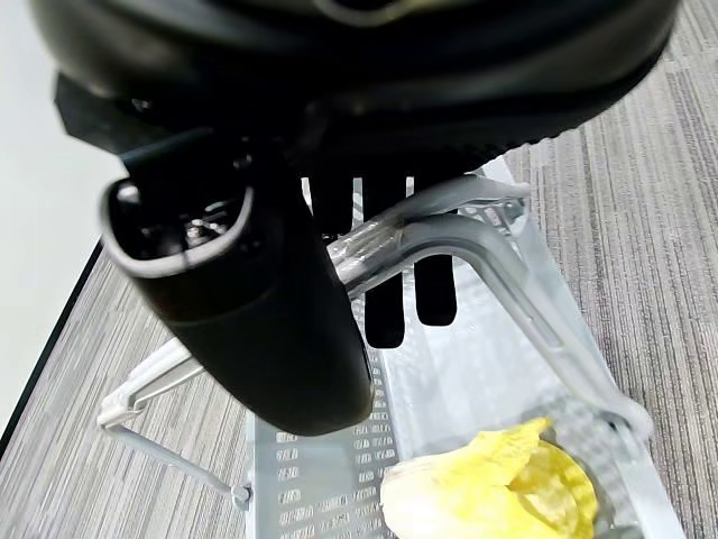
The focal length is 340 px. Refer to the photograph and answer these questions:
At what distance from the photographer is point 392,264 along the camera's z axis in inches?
3.57

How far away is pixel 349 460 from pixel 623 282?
0.581 m

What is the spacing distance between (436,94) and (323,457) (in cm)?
30.6

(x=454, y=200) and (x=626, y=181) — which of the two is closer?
(x=454, y=200)

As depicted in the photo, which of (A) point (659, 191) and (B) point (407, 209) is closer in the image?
(B) point (407, 209)

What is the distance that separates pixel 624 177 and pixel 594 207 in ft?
0.257

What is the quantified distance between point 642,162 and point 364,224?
2.709 feet

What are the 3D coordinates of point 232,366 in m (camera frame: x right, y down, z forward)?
(-0.023, 0.016, 0.063)

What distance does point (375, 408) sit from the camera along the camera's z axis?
0.367 metres

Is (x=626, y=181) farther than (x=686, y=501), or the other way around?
(x=626, y=181)

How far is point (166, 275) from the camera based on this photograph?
0.167 ft

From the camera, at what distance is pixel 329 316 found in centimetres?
6.7

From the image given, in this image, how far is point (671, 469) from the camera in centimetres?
46.9

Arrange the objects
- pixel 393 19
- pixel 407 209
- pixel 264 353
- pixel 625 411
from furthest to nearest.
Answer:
1. pixel 625 411
2. pixel 407 209
3. pixel 264 353
4. pixel 393 19

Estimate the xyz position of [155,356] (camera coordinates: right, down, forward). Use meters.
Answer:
(-0.083, 0.031, 0.139)

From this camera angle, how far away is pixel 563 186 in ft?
2.416

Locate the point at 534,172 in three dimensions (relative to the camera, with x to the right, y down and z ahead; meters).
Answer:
(0.414, -0.254, 0.792)

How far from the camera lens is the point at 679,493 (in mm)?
454

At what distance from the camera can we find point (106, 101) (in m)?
0.049

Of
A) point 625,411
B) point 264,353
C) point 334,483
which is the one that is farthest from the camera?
point 334,483

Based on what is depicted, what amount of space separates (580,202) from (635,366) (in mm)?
339

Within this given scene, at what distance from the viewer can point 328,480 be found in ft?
0.923

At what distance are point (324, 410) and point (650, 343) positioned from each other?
672 millimetres
